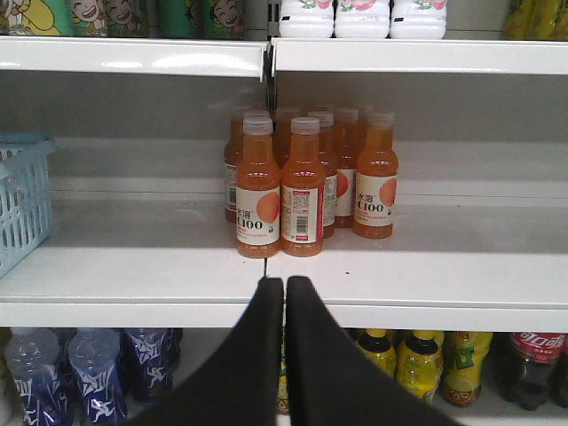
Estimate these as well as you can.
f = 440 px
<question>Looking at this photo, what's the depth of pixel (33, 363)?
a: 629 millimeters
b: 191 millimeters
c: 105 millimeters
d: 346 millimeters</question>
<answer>a</answer>
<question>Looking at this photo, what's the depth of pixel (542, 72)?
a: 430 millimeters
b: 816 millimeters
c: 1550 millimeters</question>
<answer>a</answer>
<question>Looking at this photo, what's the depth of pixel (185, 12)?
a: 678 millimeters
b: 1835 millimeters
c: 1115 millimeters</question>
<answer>a</answer>
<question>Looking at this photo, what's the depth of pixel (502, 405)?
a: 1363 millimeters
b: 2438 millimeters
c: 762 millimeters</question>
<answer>c</answer>
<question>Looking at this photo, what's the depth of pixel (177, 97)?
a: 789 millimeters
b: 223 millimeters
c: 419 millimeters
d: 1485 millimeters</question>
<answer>a</answer>
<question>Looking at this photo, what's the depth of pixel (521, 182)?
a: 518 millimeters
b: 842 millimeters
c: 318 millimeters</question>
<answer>b</answer>
